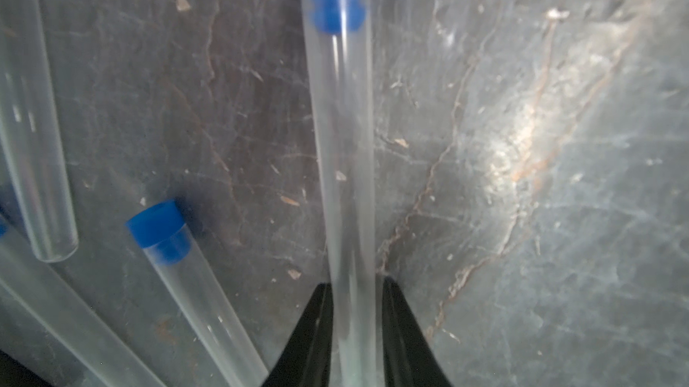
the blue stopper at pixel (154, 226) vert. offset from the tool axis, wrist cam = up by 2.4 cm
the tube at pixel (98, 353) L/R of the jaws = left
gripper lateral delta to the blue stopper at pixel (154, 226) = left by 7.4 cm
tool-frame up/down offset to the tube at pixel (98, 353) = down by 6.9 cm
jaw tips to the blue stopper at pixel (154, 226) forward along the gripper's pointing direction = 1.1 cm
remaining end effector advance to the tube at pixel (98, 353) = 1.9 cm
